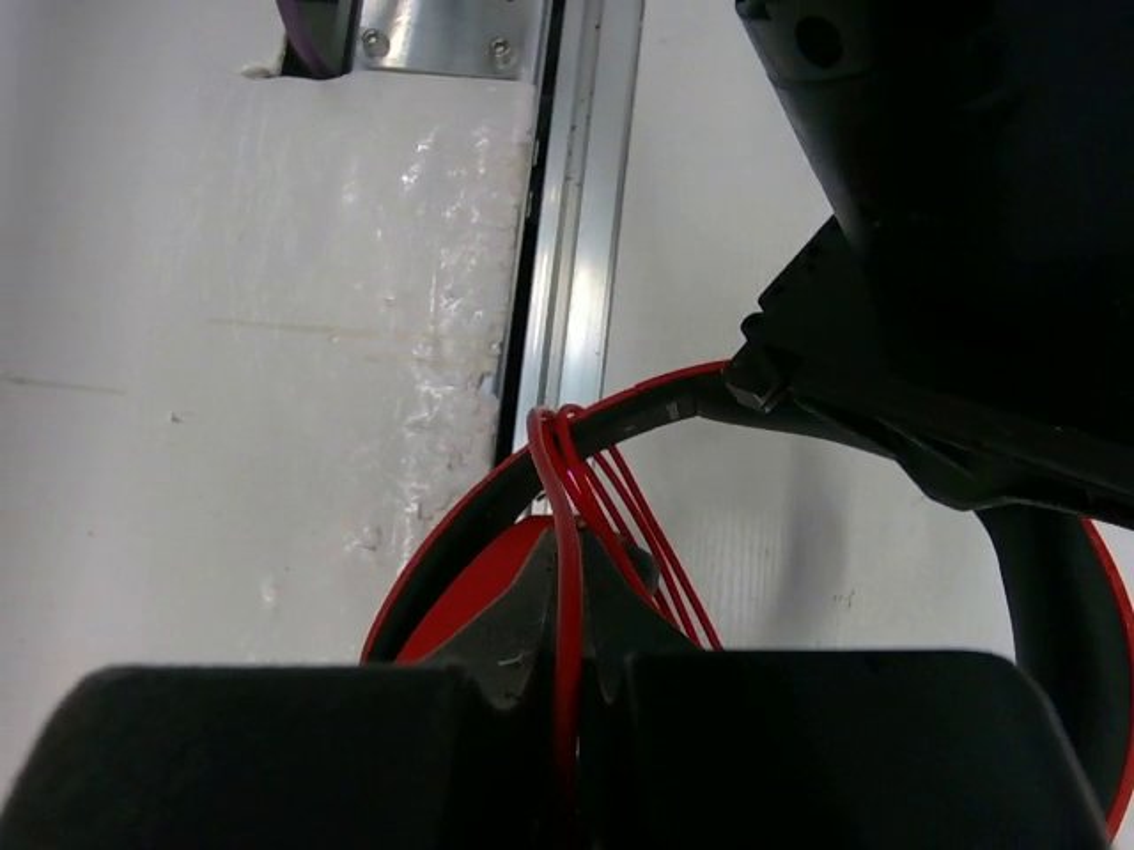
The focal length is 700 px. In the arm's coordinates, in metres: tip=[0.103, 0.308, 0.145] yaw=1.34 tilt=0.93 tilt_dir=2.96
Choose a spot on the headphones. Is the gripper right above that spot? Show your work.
Headphones: at (1069, 606)
Going straight down, the gripper lands at: (594, 513)
Gap right in the picture ~ 0.117 m
Gap up in the picture ~ -0.018 m
Picture right, in the arm's axes = (cos(yaw), sin(yaw)) = (cos(1.34), sin(1.34)) = (0.229, 0.973)
Picture up, in the arm's axes = (-sin(yaw), cos(yaw)) = (-0.973, 0.229)
Move = gap right * picture right + gap up * picture up = 0.117 * (0.229, 0.973) + (-0.018) * (-0.973, 0.229) = (0.044, 0.110) m
Goal = tip + move = (0.103, 0.308) + (0.044, 0.110) = (0.147, 0.418) m
Distance to move = sqrt(0.044**2 + 0.110**2) = 0.118 m
Lined up (within 0.02 m)? 0.118 >= 0.02, so no
